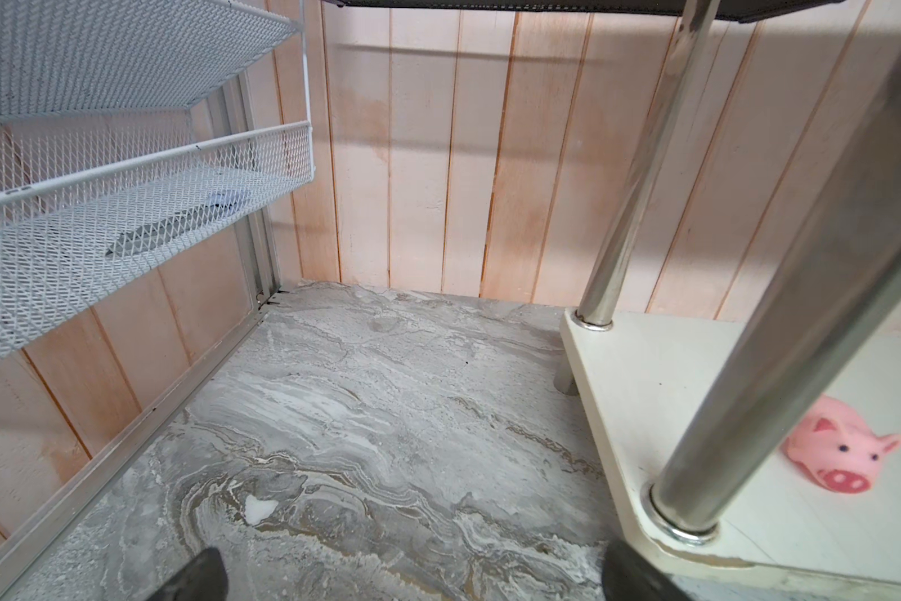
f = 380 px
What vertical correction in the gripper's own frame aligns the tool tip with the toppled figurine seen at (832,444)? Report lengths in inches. 1.2 down
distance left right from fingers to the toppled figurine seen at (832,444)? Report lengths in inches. 7.6 to the right
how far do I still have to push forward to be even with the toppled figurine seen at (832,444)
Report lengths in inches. 2.9
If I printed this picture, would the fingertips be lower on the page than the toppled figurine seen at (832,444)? yes
